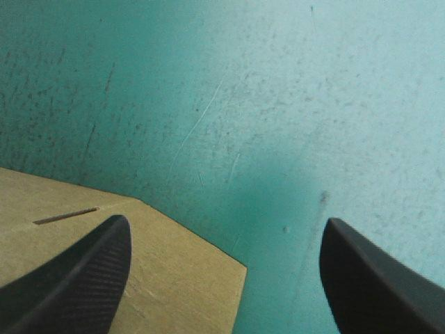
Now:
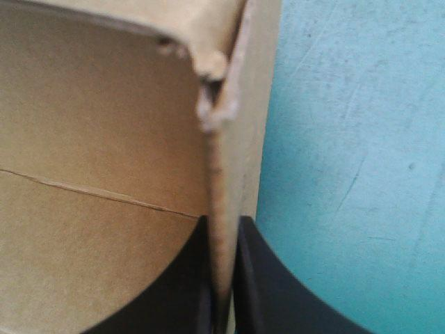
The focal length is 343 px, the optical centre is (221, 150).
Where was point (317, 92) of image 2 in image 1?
[204, 159]
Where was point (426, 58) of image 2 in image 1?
[293, 134]
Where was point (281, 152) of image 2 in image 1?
[173, 211]
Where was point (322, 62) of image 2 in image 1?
[209, 134]
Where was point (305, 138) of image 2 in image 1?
[194, 200]
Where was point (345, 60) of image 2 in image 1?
[227, 133]
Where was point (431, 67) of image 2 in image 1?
[298, 142]
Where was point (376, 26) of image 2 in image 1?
[252, 105]
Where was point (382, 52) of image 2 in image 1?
[257, 127]
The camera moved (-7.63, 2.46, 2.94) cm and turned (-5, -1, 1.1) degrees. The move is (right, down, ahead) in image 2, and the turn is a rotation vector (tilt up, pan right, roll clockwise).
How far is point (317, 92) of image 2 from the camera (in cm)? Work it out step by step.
In image 1: (204, 159)
Lens distortion: small
Corrected for the turn = (204, 159) rotated by (5, 1, -1.1) degrees = (210, 129)
Shift in x = 210 - 317 = -107 px
Pixels from centre = 210 - 221 = -11 px
Depth = (focal length * move right - pixels from centre * move ahead) / shift = (343 * (-7.63) - (-11) * 2.94) / (-107) = (-2617.09 - (-32.34)) / (-107) = -2584.75 / (-107) = 24.2 cm
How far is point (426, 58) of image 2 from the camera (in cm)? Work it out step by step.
In image 1: (293, 134)
Lens distortion: small
Corrected for the turn = (293, 134) rotated by (5, 1, -1.1) degrees = (299, 102)
Shift in x = 299 - 426 = -127 px
Pixels from centre = 299 - 221 = 78 px
Depth = (focal length * move right - pixels from centre * move ahead) / shift = (343 * (-7.63) - 78 * 2.94) / (-127) = (-2617.09 - 229.32) / (-127) = -2846.41 / (-127) = 22.4 cm
